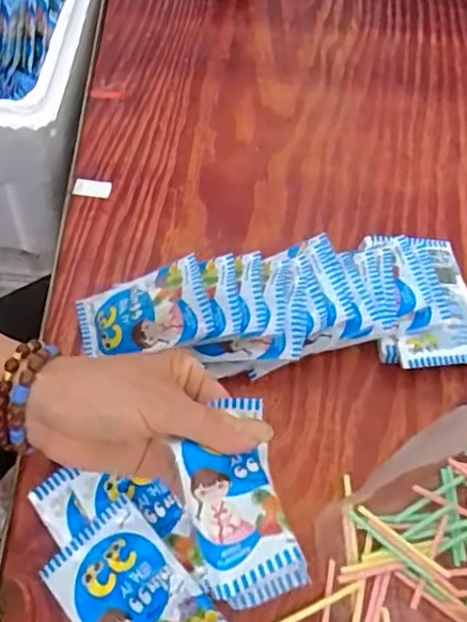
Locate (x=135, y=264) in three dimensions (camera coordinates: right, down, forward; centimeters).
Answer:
(-8.1, -3.9, 50.2)

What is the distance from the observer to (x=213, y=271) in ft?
1.513

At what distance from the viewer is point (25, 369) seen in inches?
12.76

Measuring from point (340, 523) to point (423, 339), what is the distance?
14.2cm

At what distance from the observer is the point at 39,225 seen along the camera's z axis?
2.183ft

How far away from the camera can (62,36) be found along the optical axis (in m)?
0.609

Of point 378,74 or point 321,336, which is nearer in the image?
point 321,336

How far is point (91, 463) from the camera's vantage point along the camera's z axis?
0.351 m

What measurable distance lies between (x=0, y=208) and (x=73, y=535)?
14.86 inches

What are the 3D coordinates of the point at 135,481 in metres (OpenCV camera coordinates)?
(-0.064, 0.108, 0.408)

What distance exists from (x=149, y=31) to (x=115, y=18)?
4.4 cm

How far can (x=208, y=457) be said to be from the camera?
0.331 meters

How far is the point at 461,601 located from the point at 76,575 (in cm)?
23.2

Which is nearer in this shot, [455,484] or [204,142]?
[455,484]

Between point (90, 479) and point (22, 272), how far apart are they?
0.507 metres

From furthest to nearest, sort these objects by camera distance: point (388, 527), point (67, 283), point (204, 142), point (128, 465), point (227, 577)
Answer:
point (204, 142) > point (67, 283) > point (388, 527) > point (128, 465) > point (227, 577)

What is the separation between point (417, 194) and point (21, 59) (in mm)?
480

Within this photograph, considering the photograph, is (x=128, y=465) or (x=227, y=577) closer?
(x=227, y=577)

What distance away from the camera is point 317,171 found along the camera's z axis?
0.570 m

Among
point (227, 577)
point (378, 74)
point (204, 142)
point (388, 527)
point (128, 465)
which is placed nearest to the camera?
point (227, 577)

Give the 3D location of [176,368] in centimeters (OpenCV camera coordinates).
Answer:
(-3.2, 3.2, 35.4)

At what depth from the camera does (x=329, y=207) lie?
548 millimetres

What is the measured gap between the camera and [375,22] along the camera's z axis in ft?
2.244
